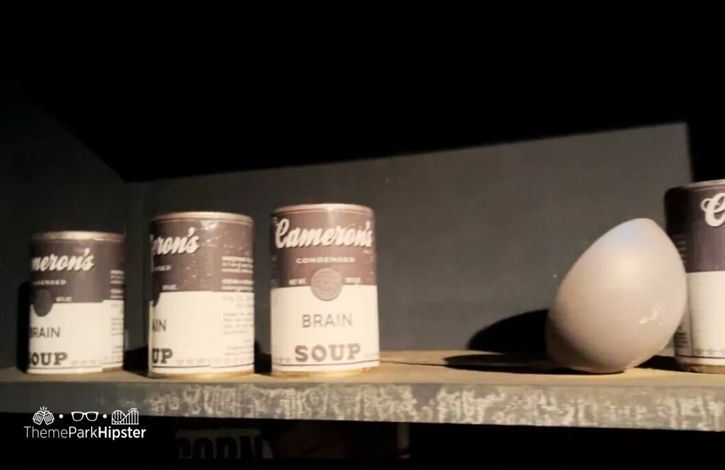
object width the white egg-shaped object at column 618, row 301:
6.9 centimetres
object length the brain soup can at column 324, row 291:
10.3 centimetres
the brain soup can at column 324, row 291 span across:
6.3 centimetres
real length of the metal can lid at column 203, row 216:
6.0 centimetres
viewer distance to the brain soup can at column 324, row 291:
67.1 centimetres
